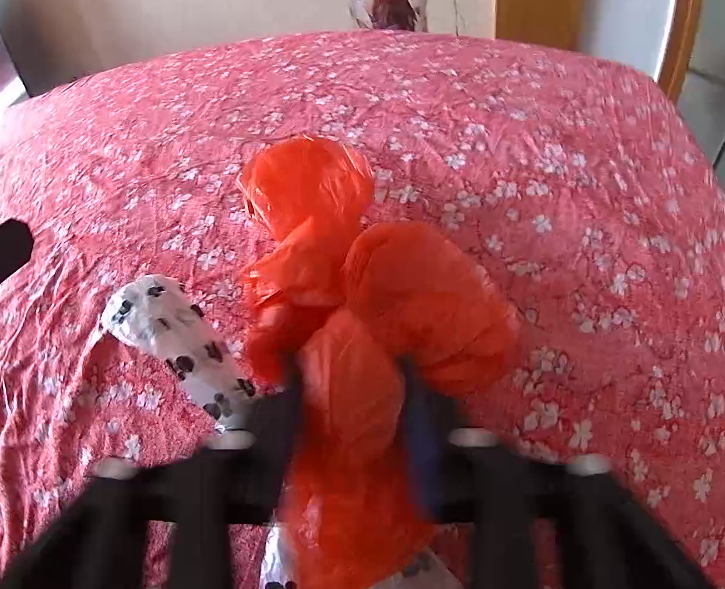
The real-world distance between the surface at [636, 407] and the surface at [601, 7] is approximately 751 mm.
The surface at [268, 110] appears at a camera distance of 243 mm.
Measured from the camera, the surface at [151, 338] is 92 mm away.
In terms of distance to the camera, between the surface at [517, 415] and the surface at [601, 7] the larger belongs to the surface at [601, 7].
